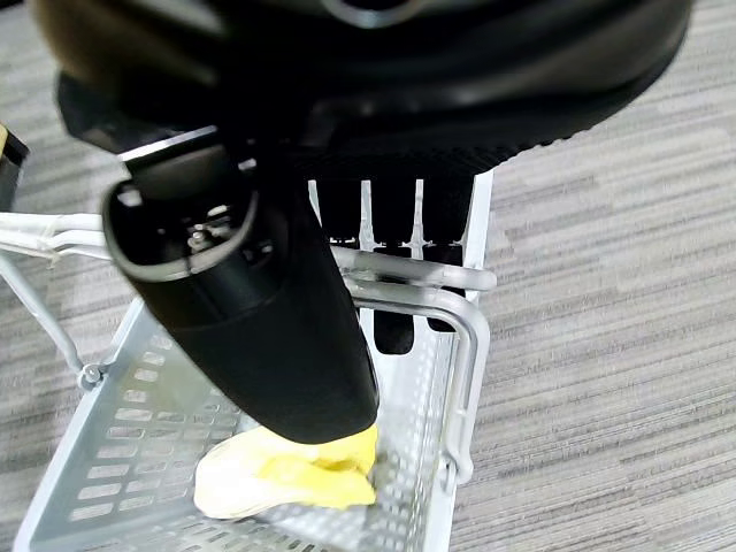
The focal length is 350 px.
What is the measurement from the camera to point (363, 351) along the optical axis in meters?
0.083

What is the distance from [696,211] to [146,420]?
0.983m

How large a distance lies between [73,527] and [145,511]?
2.21 inches

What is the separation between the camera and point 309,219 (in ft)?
0.206

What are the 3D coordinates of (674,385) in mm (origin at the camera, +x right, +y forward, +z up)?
(496, 558, -158)

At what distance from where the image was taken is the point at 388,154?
0.202ft

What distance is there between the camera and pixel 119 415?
0.264 meters

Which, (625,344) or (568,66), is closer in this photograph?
(568,66)

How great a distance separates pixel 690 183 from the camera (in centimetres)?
73.3

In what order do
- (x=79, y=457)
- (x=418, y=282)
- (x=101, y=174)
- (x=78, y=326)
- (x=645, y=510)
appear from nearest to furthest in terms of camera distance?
1. (x=418, y=282)
2. (x=79, y=457)
3. (x=645, y=510)
4. (x=78, y=326)
5. (x=101, y=174)

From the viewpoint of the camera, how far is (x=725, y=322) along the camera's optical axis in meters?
0.593

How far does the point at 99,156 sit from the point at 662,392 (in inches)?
55.03

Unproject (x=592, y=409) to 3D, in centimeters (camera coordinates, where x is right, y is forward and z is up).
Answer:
(36.1, 55.6, -19.6)

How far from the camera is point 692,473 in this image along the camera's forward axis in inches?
19.80

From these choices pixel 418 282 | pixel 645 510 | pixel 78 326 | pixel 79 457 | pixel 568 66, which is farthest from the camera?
pixel 78 326

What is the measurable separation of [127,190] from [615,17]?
0.252 ft

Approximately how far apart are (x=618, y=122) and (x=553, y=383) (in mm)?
680

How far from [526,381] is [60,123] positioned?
144.9cm

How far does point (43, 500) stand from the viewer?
0.234 meters

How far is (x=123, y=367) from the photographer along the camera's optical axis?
0.266 m

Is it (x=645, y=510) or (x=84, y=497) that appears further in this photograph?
(x=645, y=510)

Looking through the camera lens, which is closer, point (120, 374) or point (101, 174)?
point (120, 374)

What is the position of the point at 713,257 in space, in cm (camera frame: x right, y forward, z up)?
(65.5, 65.1, 5.8)
